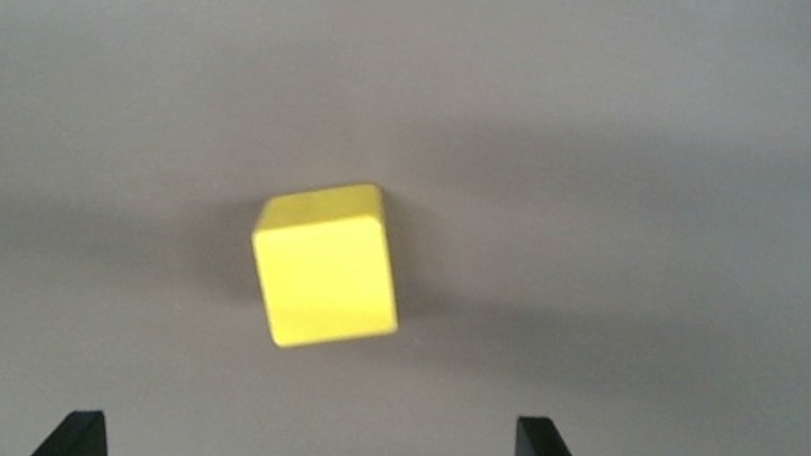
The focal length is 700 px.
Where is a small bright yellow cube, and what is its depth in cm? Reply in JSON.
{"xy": [320, 239], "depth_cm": 26.6}
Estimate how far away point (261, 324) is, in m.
0.33
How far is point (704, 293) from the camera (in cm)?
31.7
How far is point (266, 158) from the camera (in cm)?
30.7
